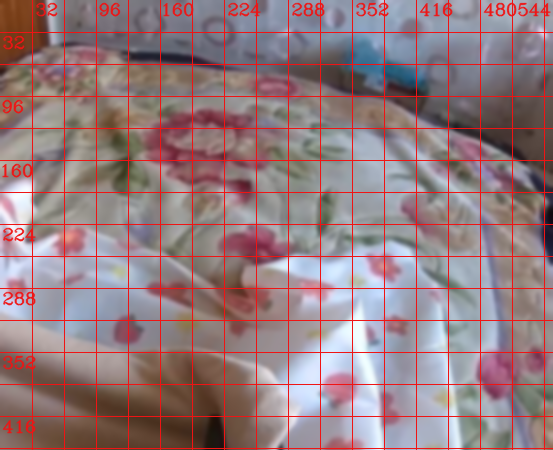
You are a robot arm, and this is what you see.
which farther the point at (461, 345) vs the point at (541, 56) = The point at (541, 56).
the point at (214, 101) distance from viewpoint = 3.2 feet.
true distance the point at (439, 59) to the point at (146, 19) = 4.1 feet.
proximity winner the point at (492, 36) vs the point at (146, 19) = The point at (492, 36).
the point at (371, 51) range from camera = 5.0 feet.
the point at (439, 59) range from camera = 5.0 feet.
